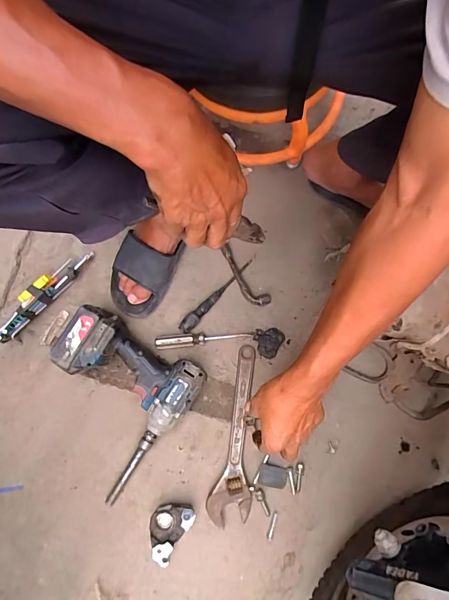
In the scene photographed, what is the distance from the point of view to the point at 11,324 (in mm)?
626

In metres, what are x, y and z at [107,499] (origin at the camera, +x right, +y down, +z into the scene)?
(-0.191, 0.325, 0.589)

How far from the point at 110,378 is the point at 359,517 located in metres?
0.480

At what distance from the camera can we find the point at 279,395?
0.431 metres

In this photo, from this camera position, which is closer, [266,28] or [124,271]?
[266,28]

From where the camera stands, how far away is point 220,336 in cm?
67.0

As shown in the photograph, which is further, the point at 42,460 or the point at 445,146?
the point at 42,460

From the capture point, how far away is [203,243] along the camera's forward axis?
387mm

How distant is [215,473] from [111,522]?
186 millimetres

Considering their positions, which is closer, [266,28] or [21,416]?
[266,28]

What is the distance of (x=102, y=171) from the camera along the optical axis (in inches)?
16.78

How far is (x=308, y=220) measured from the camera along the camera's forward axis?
73.0 cm

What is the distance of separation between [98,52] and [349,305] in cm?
29.2

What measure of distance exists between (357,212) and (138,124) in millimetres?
552

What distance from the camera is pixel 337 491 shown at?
1.987 ft

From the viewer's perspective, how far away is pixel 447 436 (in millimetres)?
633

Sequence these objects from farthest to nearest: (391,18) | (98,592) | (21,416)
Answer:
1. (21,416)
2. (98,592)
3. (391,18)

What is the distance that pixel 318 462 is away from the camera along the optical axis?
617mm

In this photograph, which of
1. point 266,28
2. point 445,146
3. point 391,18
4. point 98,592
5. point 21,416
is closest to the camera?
point 445,146

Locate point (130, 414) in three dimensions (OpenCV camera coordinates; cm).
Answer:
(-16.5, 20.0, 63.0)

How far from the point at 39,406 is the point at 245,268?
0.450 m

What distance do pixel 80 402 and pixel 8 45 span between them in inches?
21.72

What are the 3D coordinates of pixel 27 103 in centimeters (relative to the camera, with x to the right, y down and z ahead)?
(-14.1, -14.0, 25.3)
